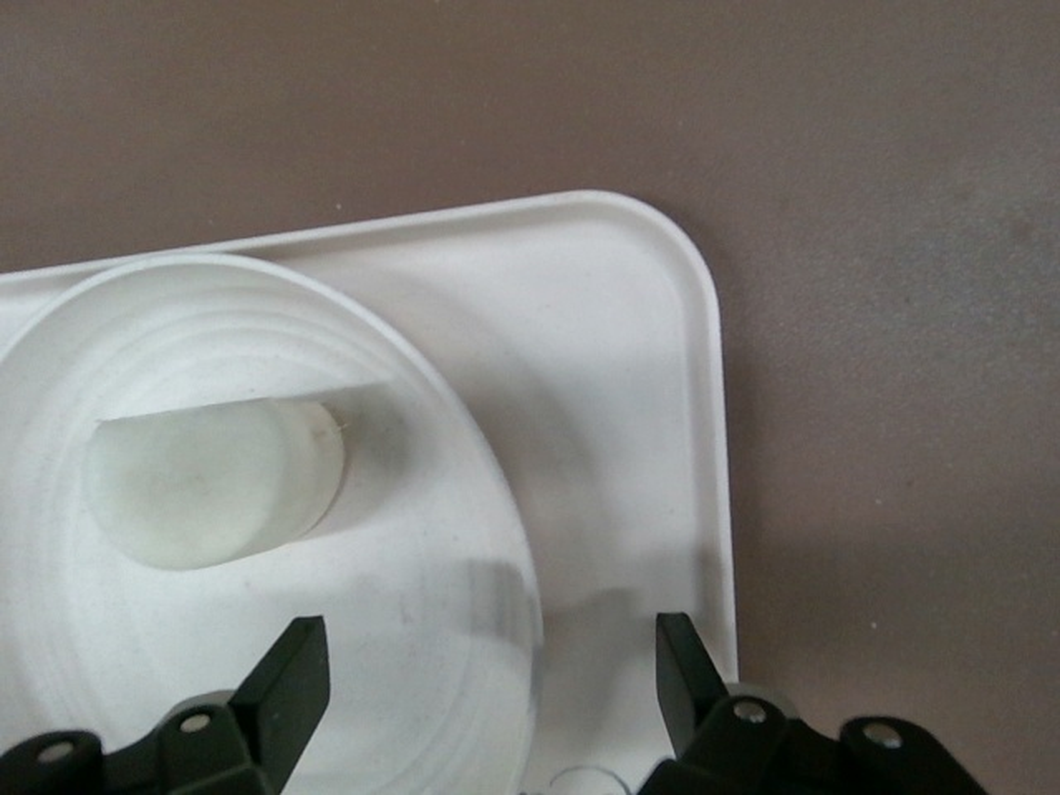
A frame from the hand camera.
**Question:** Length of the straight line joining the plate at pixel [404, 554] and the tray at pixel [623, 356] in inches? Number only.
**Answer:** 3.4

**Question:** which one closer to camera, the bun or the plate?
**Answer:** bun

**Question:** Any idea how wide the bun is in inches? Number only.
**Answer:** 1.5

